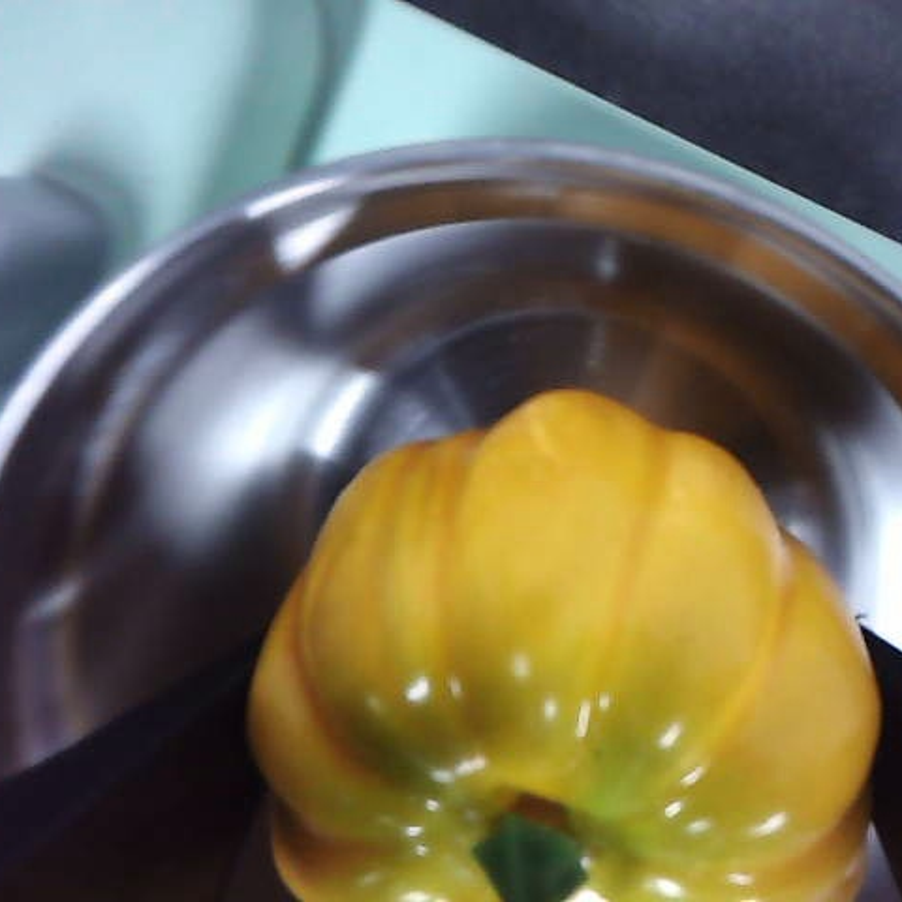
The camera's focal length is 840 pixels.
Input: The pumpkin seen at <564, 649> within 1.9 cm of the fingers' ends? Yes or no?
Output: no
